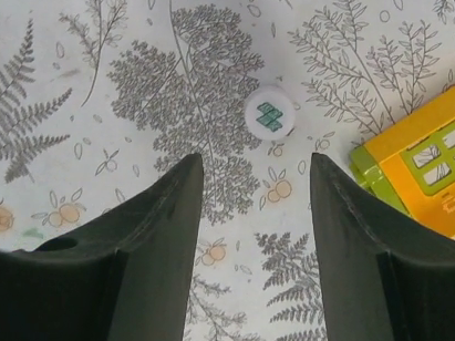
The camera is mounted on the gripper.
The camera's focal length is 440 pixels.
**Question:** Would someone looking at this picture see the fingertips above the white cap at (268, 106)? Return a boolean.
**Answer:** false

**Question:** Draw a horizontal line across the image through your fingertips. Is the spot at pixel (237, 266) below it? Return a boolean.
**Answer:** true

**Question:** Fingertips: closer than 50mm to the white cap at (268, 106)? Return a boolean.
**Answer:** false

